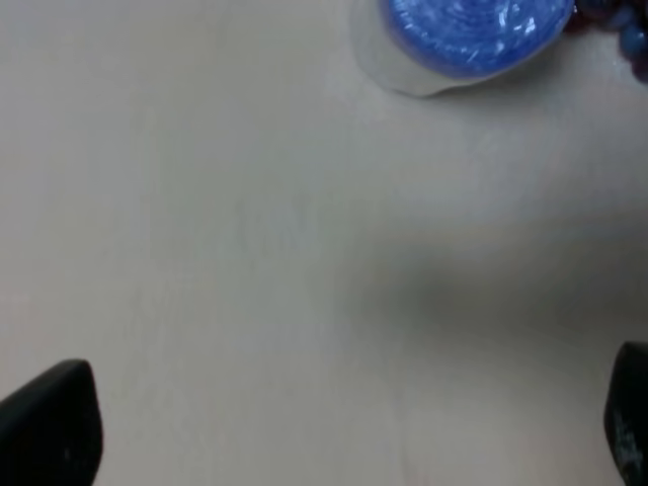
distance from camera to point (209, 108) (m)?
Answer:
0.306 m
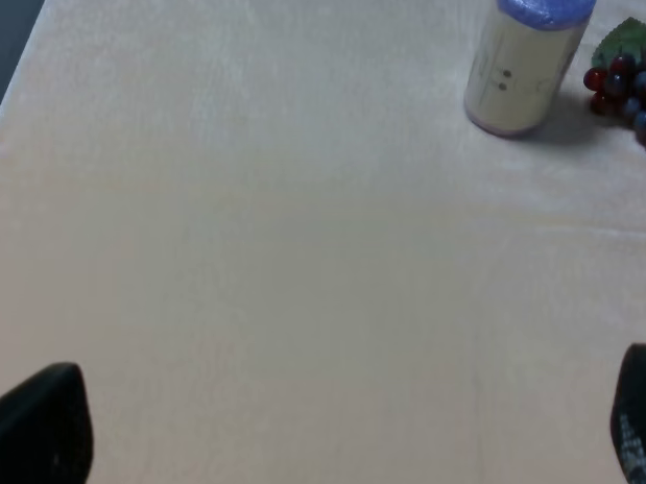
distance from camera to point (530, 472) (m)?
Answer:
0.348 m
